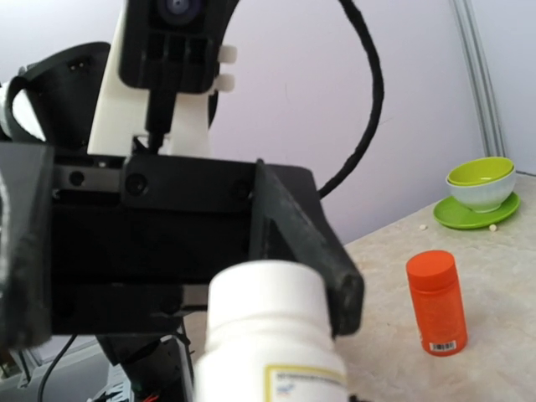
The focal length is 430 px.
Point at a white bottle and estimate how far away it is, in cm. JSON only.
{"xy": [269, 347], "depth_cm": 7.8}
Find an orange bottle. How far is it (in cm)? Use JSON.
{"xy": [432, 275], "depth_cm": 39.7}
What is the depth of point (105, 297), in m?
0.14
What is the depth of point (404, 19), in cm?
77.1
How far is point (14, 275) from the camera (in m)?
0.07
